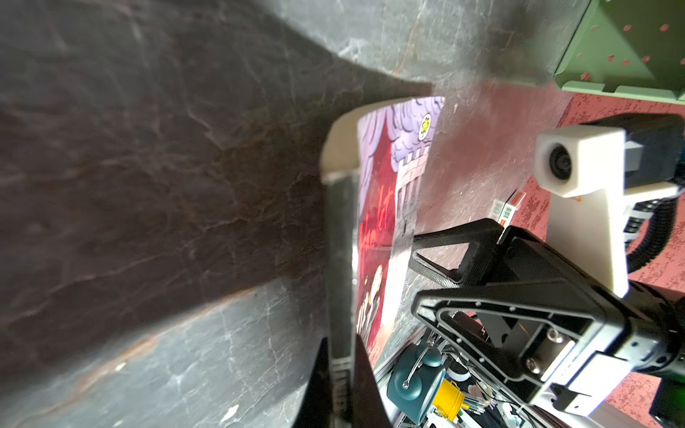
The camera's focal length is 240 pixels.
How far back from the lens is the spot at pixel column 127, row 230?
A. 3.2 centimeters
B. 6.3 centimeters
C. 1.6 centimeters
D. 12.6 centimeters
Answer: B. 6.3 centimeters
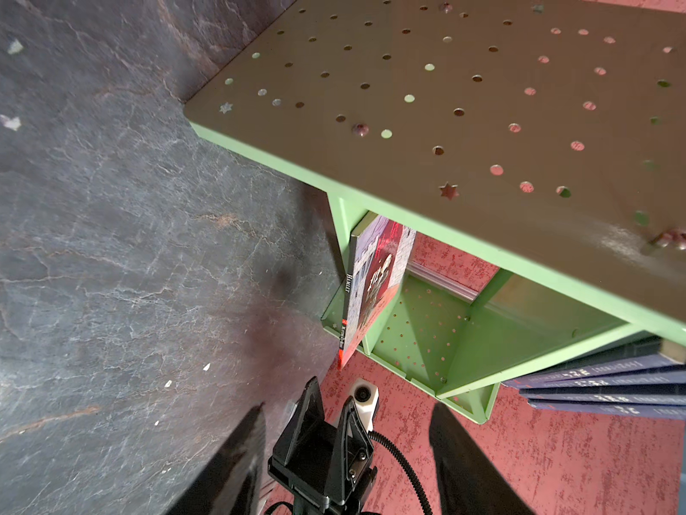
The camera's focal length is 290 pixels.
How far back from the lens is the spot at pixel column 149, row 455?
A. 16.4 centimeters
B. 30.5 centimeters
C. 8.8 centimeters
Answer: B. 30.5 centimeters
